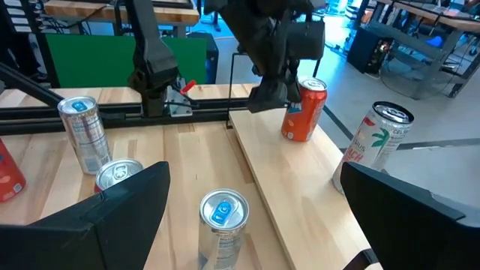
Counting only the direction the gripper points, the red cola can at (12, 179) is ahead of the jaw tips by 0.22 meters.
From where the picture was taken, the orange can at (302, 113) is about 0.46 meters away.
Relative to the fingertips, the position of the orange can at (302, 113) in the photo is higher.
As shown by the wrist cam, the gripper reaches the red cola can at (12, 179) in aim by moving down.
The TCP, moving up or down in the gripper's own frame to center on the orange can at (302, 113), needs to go 0.07 meters down.
